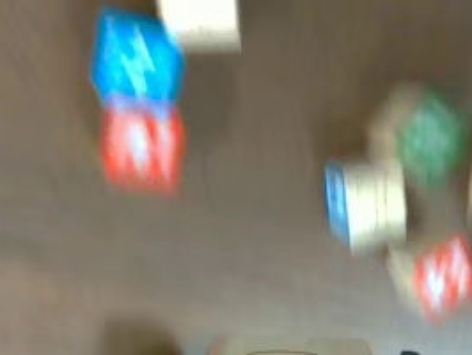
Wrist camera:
Q: If only the left half of the picture were kept, would the red cube near 142,132 be cropped out?
A: no
Q: If this photo were rotated 180 degrees, would the red cube near 142,132 end up right of centre?
A: yes
